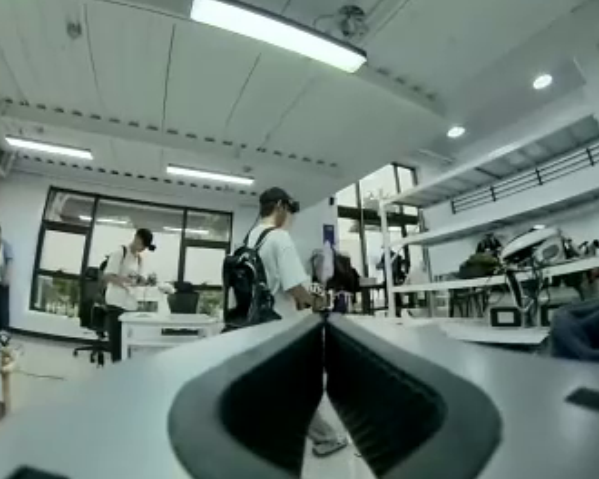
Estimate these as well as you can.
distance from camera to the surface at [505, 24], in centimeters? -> 139.6 cm
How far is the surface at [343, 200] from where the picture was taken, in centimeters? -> 679.8 cm
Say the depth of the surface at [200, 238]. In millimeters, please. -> 5245 mm
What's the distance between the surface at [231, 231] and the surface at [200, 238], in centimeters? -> 62.9 cm
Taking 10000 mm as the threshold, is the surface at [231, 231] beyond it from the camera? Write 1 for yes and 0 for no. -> 0
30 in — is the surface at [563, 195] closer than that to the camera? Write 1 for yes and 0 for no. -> 0
